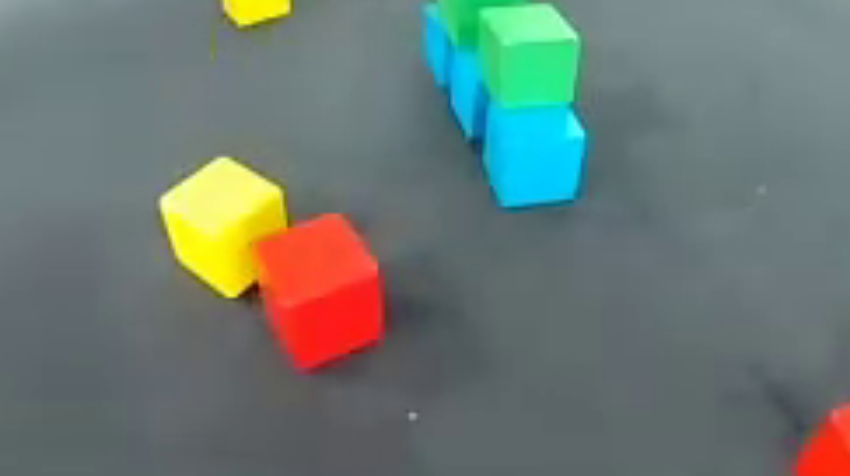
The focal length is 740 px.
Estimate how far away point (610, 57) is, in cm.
36.1
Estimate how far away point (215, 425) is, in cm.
20.0
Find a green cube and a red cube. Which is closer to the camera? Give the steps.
Green cube: pixel (533, 50), depth: about 25.0 cm
Red cube: pixel (316, 271), depth: about 20.6 cm
Depths: 20.6 < 25.0
Closer to the camera: red cube
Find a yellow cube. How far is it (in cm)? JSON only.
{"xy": [222, 208], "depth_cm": 22.2}
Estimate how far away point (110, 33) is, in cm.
36.6
